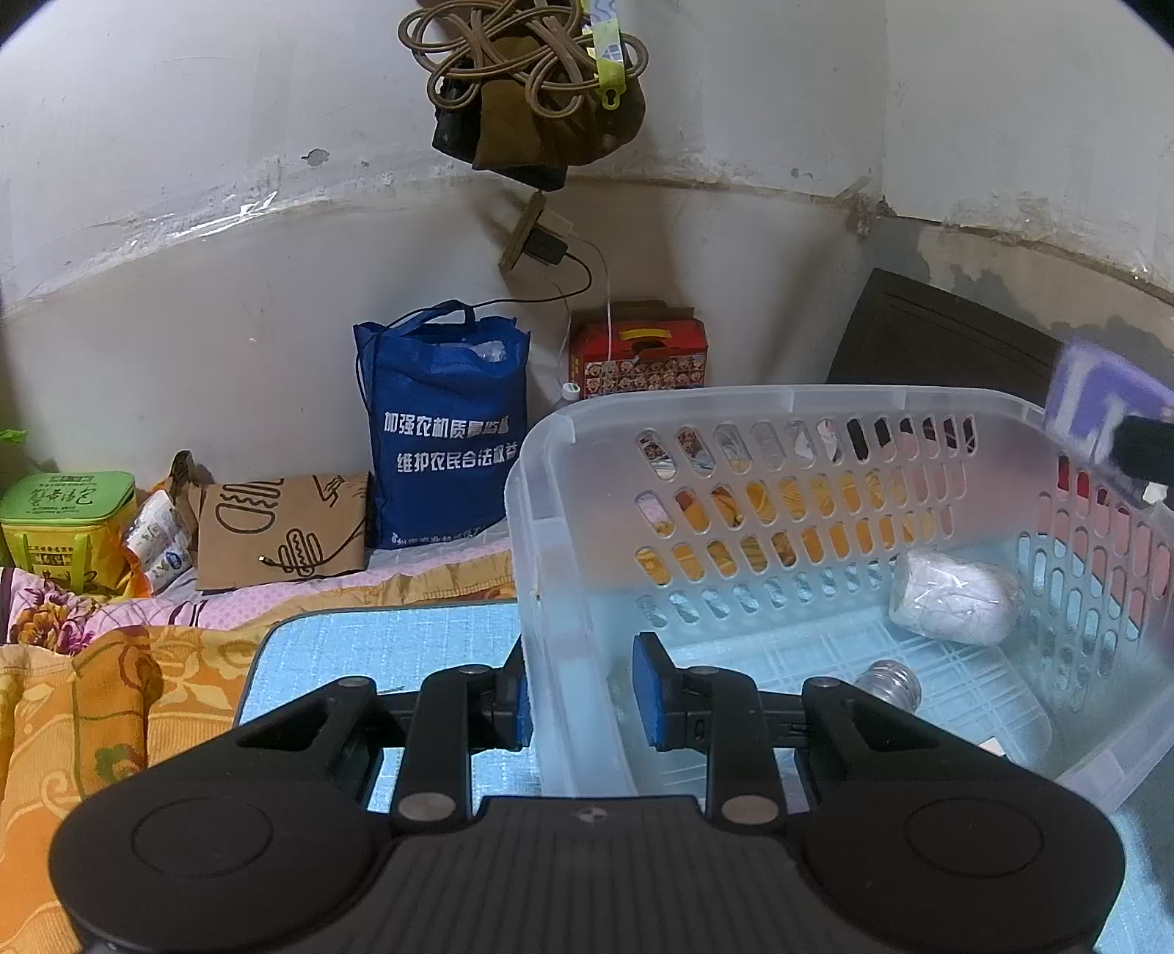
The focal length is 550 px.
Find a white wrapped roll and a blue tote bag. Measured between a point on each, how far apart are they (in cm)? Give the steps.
White wrapped roll: pixel (954, 599), depth ≈ 22.6 cm
Blue tote bag: pixel (444, 434), depth ≈ 77.6 cm
Gap in the image plane ≈ 42.2 cm
Depth gap = 77.6 - 22.6 = 55.0 cm
Total distance = √(gap in the image plane² + depth gap²) = √(42.2² + 55.0²) = 69.3 cm
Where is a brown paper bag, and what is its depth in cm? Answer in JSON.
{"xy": [282, 531], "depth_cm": 79.7}
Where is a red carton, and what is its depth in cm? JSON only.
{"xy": [638, 357], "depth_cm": 95.6}
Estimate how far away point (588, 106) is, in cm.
51.5
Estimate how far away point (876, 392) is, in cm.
21.5
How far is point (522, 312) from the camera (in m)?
0.878
